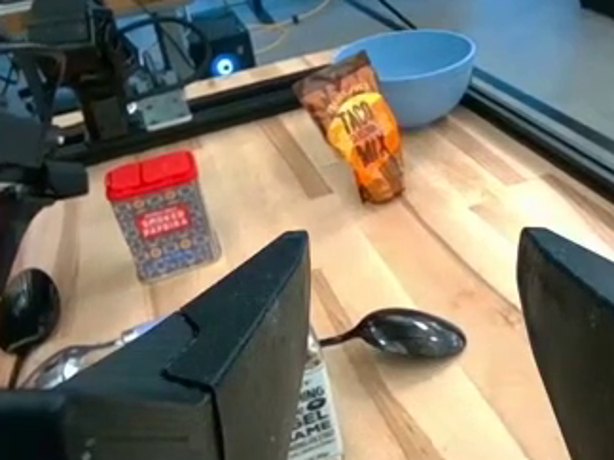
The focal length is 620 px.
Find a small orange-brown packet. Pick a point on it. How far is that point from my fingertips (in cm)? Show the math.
Where the fingertips would meet: pixel (428, 262), depth ≈ 10.9 cm
Small orange-brown packet: pixel (340, 95), depth ≈ 50.9 cm
Ahead = object depth - fingertip depth = 50.9 - 10.9 = 40.0 cm
Right of the fingertips ≈ -3.4 cm
Down from the fingertips ≈ -6.9 cm
Total distance = √(ahead² + right² + down²) = √(40.0² + (-3.4)² + (-6.9)²) = 40.7 cm
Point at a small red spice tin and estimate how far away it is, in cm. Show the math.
Pixel: (154, 194)
Opposite edges: (146, 161), (176, 270)
Size in pixels = √((176 - 146)² + (270 - 161)²) = 113 px
Real size ≈ 8.8 cm
Depth = focal length × real size / size in pixels = 620 × 8.8 / 113 = 48.3 cm
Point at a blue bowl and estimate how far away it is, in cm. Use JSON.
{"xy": [419, 57], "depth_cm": 70.2}
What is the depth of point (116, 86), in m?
0.648
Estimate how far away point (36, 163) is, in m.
0.421
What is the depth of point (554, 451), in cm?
30.7
